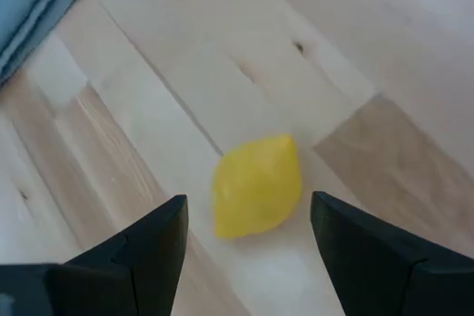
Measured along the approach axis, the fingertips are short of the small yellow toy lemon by 1.2 inches.
